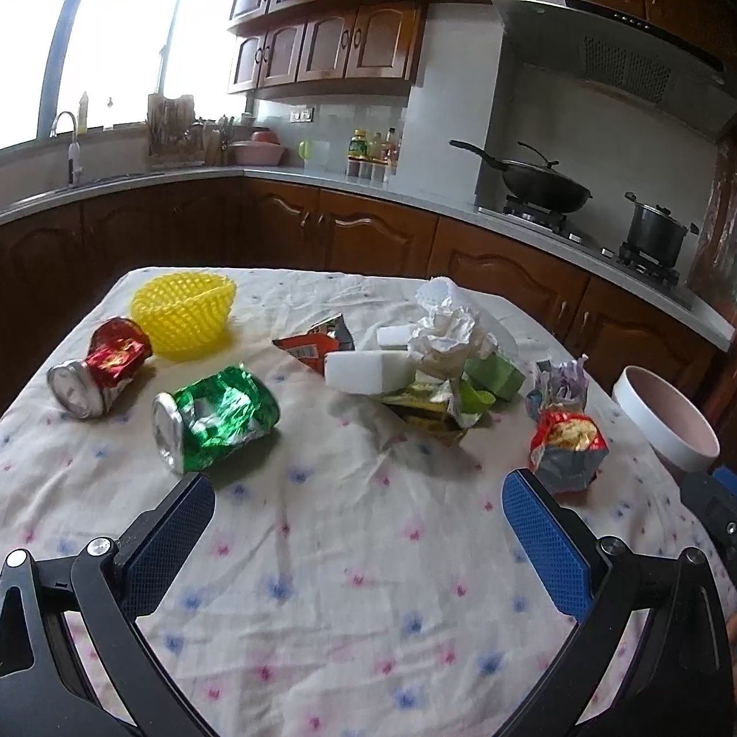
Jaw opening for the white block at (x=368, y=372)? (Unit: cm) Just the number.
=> 3.4
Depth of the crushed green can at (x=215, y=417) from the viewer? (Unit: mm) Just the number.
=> 222
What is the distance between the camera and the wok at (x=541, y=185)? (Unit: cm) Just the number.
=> 87.9
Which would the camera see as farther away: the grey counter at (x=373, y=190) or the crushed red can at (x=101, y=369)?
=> grey counter
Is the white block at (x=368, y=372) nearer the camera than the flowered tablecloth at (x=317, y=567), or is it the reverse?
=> flowered tablecloth
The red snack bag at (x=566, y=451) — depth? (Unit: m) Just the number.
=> 0.218
